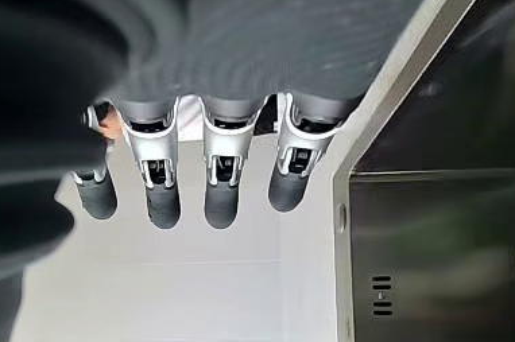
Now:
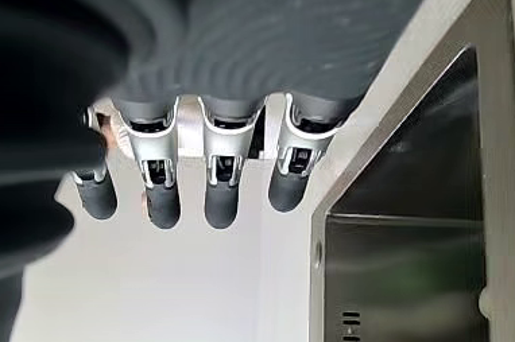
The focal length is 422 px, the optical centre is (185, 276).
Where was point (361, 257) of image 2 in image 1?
[389, 217]
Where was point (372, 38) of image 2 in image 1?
on the gripper
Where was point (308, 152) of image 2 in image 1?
on the gripper
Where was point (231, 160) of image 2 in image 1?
on the gripper
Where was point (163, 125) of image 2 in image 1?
on the gripper
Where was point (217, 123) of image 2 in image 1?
on the gripper
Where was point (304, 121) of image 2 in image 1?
on the gripper
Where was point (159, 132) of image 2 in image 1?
on the gripper
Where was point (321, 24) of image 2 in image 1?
on the gripper
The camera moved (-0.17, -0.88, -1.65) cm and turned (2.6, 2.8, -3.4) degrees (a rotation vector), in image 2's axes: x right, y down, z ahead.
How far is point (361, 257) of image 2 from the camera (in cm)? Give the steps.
Match in image 1: (389, 217)
Lens distortion: small
With the camera's turn undone = (389, 217) rotated by (-2.6, -2.8, 3.4) degrees = (366, 249)
Shift in y = 249 − 257 = -8 px, too small to triangulate
Depth ≈ 50.0 cm
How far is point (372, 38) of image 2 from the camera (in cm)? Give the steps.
Match in image 1: it moves with the camera, so can't triangulate
Depth ≈ 7.7 cm
